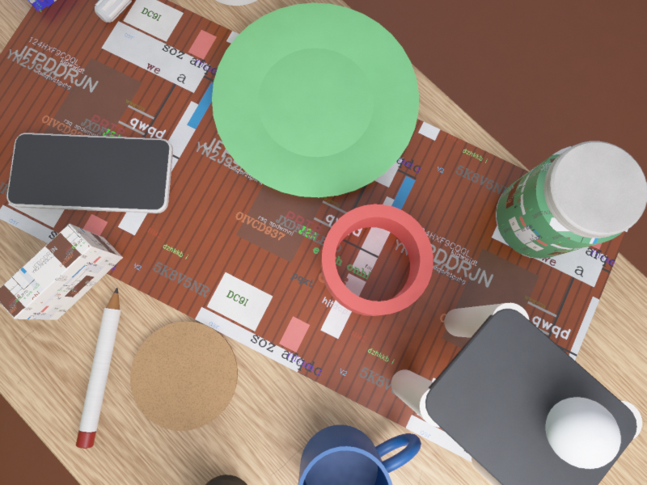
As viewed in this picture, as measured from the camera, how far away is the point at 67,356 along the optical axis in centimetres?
47.5

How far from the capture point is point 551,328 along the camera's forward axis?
0.484 m

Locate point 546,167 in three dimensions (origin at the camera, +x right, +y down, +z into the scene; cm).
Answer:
(18.2, -6.1, 40.6)

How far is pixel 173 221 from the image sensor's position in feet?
1.626

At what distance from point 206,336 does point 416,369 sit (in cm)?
20.3

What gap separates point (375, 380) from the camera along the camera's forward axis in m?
0.474

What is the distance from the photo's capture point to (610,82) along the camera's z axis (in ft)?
4.093

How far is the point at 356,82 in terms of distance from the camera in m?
0.518

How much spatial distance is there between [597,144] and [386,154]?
0.186 m

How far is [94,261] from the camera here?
445mm

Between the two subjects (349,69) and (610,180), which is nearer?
(610,180)

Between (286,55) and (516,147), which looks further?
(516,147)

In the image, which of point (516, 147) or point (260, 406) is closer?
point (260, 406)

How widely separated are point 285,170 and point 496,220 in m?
0.216

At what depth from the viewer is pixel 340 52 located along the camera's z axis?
523 mm

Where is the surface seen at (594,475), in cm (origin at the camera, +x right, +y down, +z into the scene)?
(18.3, 15.8, 33.6)

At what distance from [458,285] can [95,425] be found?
1.197 ft
